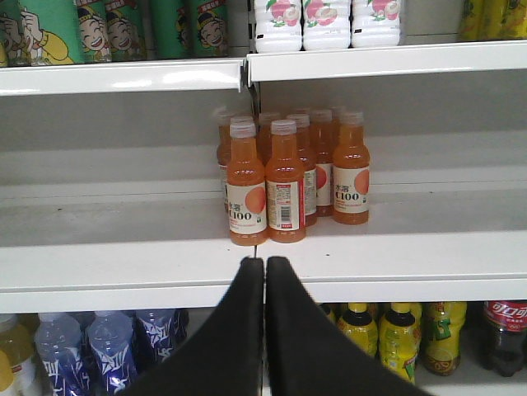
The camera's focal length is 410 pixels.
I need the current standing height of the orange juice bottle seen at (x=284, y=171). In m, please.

0.188 m

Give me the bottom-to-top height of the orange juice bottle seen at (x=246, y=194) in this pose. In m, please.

0.189 m

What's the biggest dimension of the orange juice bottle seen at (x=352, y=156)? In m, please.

0.194 m

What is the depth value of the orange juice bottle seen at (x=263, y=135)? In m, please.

0.661 m

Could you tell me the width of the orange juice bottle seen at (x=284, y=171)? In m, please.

0.057 m

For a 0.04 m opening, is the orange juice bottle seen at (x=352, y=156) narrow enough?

no

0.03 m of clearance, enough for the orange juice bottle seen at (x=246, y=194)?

no

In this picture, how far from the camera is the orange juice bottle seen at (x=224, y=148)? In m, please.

0.729 m

